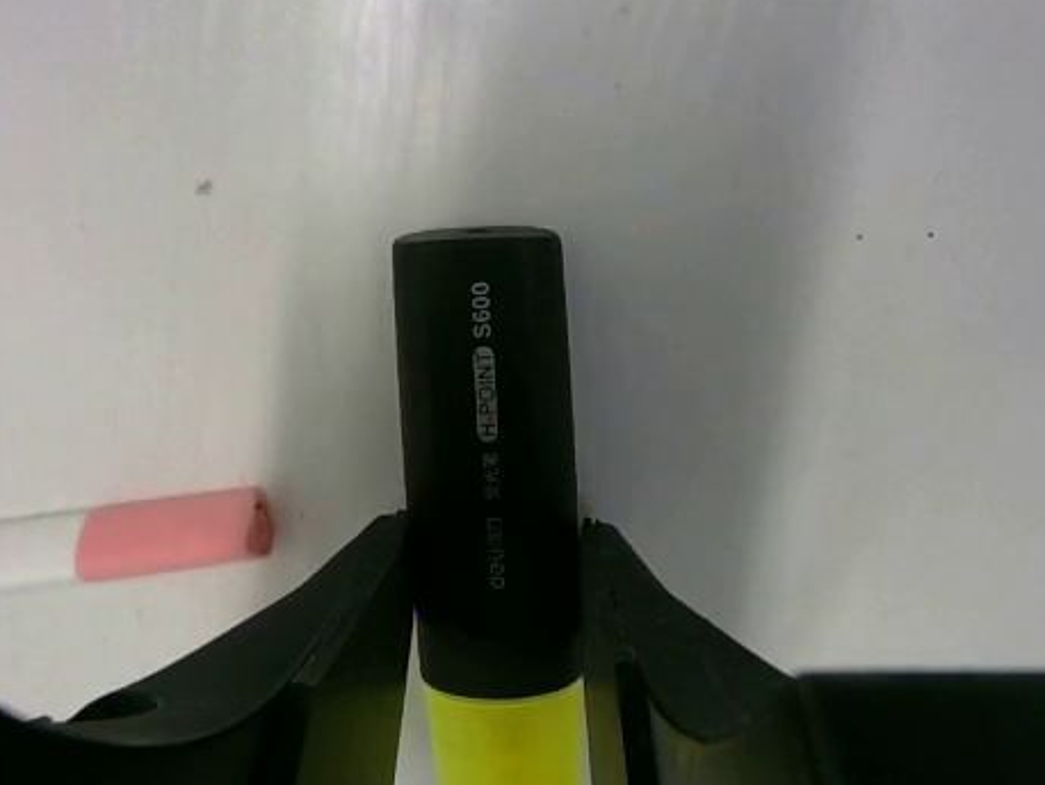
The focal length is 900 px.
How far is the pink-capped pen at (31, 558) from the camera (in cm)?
15.7
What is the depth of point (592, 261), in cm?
13.5
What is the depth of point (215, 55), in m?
0.123
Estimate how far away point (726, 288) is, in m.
0.136
